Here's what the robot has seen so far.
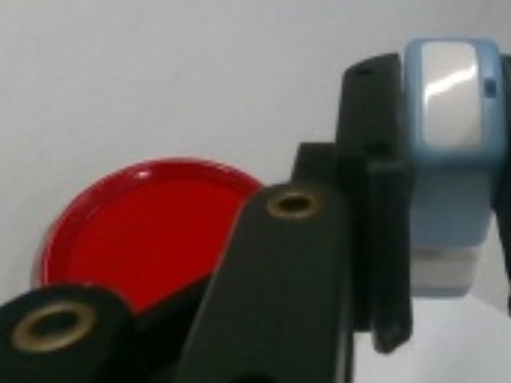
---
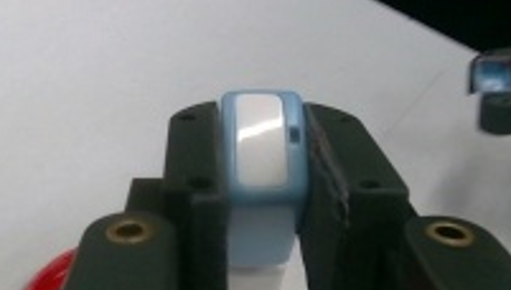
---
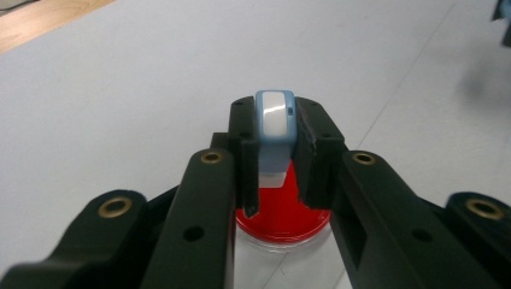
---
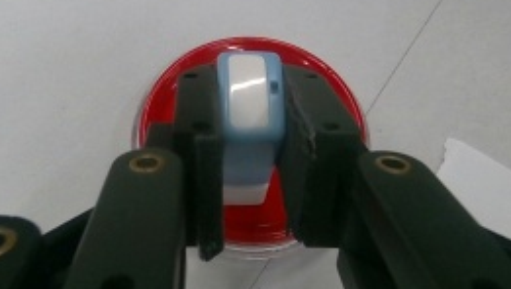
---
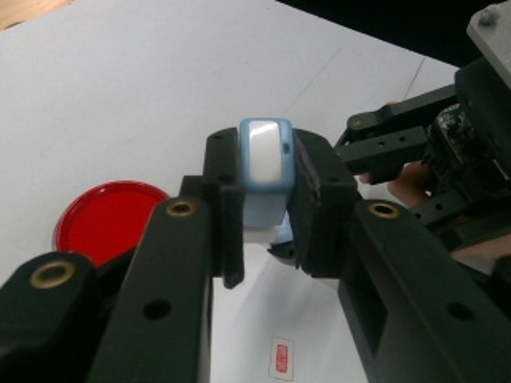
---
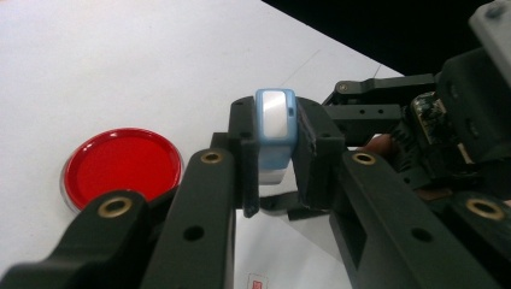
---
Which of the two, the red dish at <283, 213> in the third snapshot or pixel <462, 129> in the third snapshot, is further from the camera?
Pixel <462, 129> in the third snapshot is farther.
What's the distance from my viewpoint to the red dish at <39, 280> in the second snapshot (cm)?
It's 20.0 centimetres away.
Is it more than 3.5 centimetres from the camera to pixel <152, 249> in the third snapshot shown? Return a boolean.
true
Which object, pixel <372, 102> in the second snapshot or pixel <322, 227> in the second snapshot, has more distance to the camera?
It's pixel <372, 102> in the second snapshot.
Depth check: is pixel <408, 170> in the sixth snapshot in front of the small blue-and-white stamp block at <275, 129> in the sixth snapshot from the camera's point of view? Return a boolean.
false
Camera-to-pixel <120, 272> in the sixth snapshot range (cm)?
I'd estimate 5.1 centimetres.
